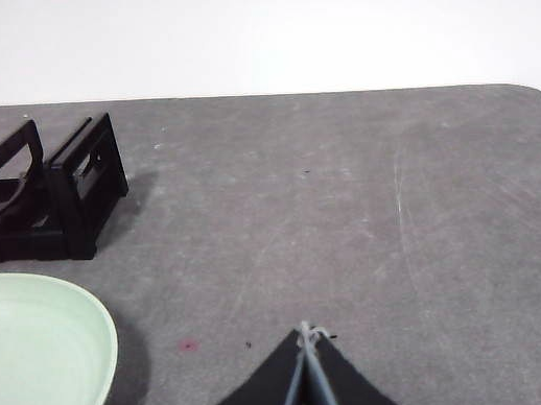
[INFO] required lateral move for the green plate at column 43, row 334: Left
[INFO] distance, fingertips to the black rack at column 31, row 209: 37cm
[INFO] the green plate at column 43, row 334 camera range: 29cm
